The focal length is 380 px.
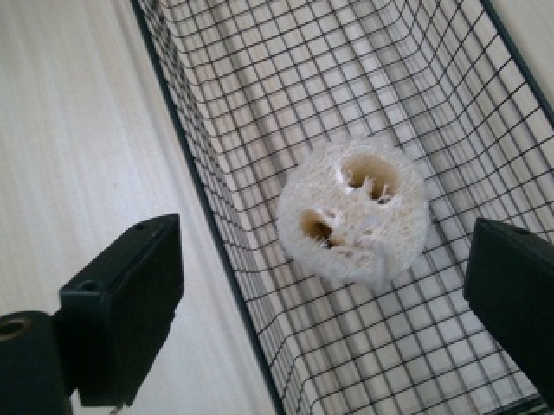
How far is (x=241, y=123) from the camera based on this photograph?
246 millimetres

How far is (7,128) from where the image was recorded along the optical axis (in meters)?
0.265

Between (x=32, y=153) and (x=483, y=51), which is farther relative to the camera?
(x=32, y=153)

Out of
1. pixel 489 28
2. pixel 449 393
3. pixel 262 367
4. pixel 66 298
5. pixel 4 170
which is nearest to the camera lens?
pixel 66 298

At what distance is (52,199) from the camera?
251 mm

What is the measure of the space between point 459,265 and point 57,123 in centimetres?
27.6

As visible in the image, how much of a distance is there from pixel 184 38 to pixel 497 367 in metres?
0.284

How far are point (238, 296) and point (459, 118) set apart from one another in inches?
6.97

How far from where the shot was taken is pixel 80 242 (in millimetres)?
243

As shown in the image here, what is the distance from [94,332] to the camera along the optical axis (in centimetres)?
6.5

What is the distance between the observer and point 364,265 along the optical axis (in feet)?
0.455

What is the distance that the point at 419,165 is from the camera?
227 millimetres

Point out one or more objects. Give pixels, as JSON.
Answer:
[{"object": "wire basket", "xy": [205, 208]}]

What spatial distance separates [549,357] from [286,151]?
18.7cm

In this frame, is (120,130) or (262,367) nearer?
(262,367)

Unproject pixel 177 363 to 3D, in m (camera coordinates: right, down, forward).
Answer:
(-0.059, 0.093, 0.223)

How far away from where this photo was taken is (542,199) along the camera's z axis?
8.45 inches

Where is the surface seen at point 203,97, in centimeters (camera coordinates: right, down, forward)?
(-4.9, -7.3, 25.1)
